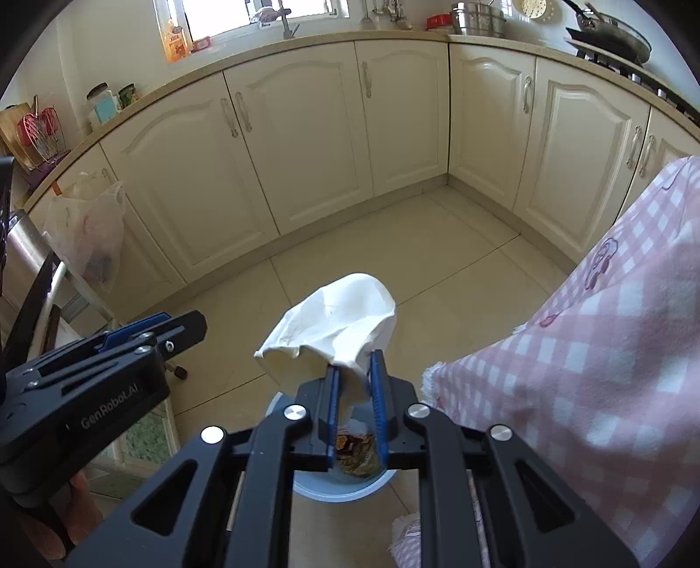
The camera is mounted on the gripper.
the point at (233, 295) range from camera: 37.6 in
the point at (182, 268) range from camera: 34.0 in
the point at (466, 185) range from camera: 43.6 in
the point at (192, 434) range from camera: 24.8 in
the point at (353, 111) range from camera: 30.3 in
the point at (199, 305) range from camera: 37.4 in
